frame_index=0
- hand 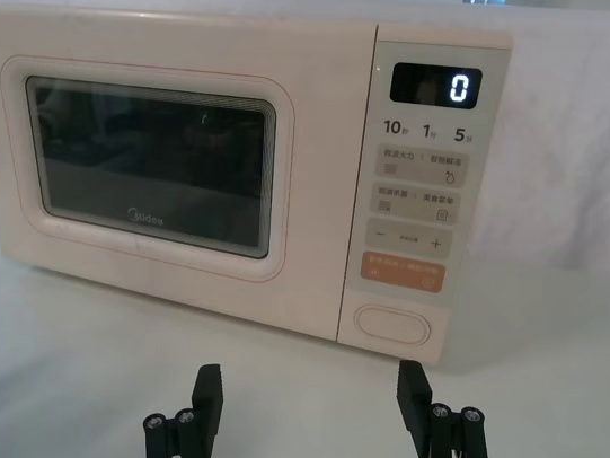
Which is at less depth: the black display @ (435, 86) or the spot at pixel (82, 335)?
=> black display @ (435, 86)
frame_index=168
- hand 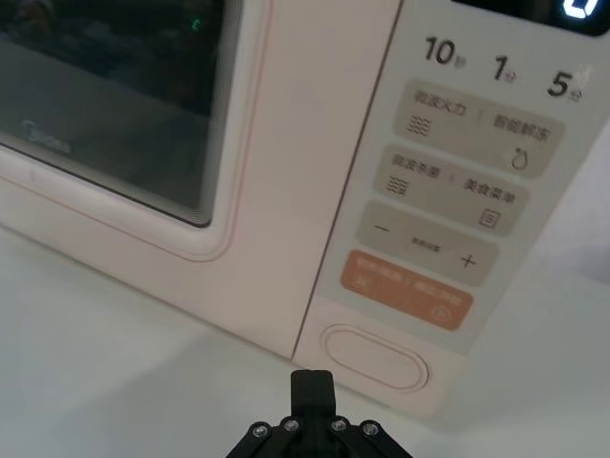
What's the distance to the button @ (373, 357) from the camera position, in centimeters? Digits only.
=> 23.0
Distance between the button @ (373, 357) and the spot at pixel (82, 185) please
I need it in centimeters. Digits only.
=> 19.1
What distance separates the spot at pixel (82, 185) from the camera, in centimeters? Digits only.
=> 25.5
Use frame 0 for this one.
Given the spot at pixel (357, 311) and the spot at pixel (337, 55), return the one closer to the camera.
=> spot at pixel (337, 55)
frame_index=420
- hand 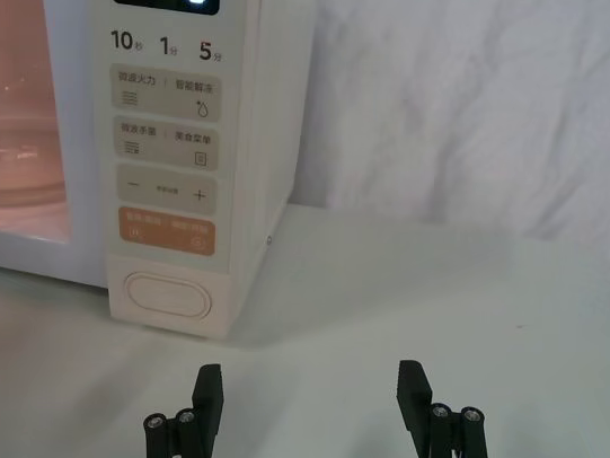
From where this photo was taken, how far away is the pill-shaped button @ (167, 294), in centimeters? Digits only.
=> 27.6
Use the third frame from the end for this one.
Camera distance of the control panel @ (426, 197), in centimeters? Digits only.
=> 30.2
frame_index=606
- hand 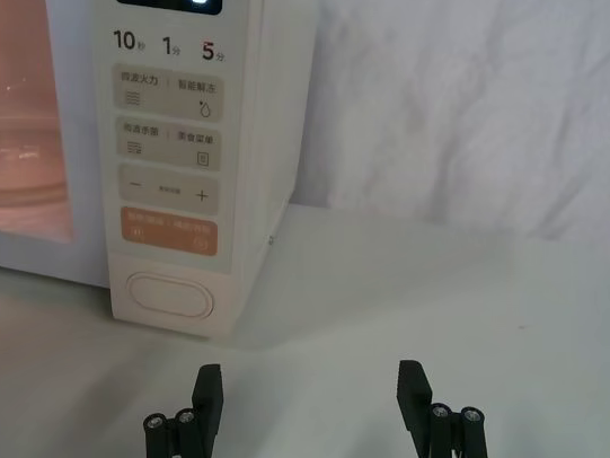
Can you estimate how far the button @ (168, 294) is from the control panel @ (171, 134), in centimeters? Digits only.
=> 10.3
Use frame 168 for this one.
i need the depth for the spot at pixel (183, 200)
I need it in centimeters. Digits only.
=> 23.7
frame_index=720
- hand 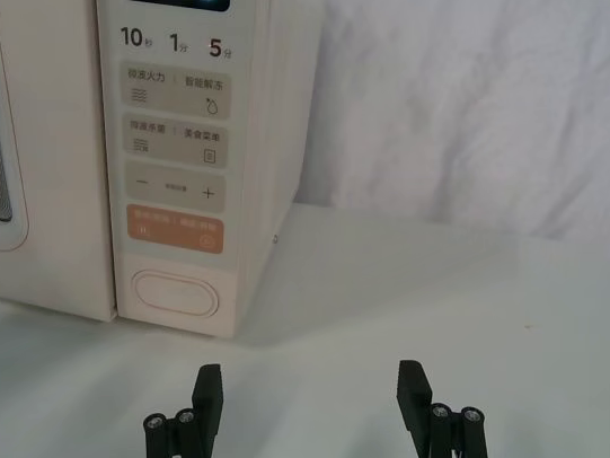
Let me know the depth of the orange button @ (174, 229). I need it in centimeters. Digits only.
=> 25.5
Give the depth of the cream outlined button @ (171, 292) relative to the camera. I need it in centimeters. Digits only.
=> 27.6
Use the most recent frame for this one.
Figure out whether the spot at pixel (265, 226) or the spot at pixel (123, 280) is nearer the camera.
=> spot at pixel (123, 280)
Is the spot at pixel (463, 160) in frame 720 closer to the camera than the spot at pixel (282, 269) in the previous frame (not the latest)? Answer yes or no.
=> no
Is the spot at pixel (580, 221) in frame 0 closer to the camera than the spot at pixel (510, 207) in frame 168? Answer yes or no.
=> no
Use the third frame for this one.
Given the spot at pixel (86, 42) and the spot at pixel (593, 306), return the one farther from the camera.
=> spot at pixel (593, 306)
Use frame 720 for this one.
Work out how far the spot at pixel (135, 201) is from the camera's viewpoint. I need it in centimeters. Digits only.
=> 25.1
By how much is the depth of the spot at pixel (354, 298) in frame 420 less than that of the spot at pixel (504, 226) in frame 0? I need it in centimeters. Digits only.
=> 26.9
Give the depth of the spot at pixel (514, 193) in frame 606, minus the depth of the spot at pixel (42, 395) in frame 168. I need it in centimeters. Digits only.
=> 38.1
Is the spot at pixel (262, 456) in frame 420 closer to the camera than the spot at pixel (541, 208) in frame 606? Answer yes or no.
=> yes
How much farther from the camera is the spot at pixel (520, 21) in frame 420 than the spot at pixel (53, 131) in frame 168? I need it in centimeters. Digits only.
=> 26.1
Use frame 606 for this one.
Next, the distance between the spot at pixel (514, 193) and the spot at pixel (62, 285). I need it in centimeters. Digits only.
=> 53.9
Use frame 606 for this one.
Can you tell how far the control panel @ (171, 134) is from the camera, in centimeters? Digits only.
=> 23.0
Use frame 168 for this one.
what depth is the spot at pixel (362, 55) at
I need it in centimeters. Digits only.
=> 17.0
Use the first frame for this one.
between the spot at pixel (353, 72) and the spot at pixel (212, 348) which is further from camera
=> spot at pixel (212, 348)
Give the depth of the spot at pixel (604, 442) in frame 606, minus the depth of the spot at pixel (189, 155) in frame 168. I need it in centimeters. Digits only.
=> 5.4
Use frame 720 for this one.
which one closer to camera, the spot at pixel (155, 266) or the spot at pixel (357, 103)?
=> spot at pixel (155, 266)
